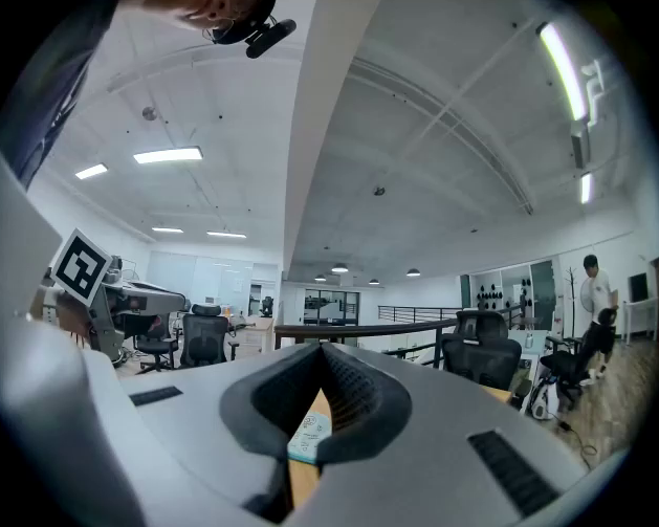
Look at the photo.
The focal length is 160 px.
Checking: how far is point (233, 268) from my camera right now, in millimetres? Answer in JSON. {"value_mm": 4712}
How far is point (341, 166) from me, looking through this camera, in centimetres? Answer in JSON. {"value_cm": 257.7}
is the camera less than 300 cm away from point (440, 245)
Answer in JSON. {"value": false}
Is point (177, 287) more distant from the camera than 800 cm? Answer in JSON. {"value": false}
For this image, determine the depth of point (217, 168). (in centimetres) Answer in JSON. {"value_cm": 248.0}
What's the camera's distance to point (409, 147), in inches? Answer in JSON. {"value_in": 81.8}
